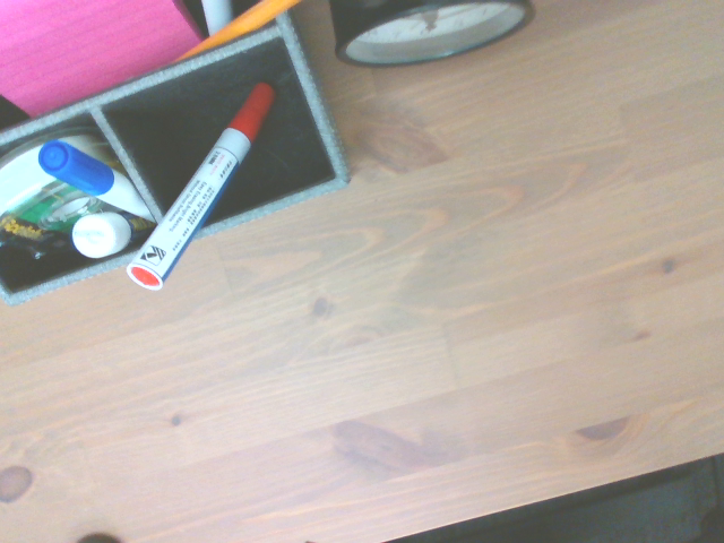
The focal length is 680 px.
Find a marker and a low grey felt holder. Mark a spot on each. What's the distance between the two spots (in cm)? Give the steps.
Marker: pixel (170, 240), depth ~ 28.9 cm
Low grey felt holder: pixel (164, 118), depth ~ 37.6 cm
Gap across the image ~ 7.6 cm
Depth gap = 37.6 - 28.9 = 8.7 cm
Total distance = sqrt(gap across the image**2 + depth gap**2) = sqrt(7.6**2 + 8.7**2) = 11.6 cm
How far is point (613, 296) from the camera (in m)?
0.408
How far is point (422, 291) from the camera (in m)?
0.408
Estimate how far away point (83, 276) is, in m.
0.332
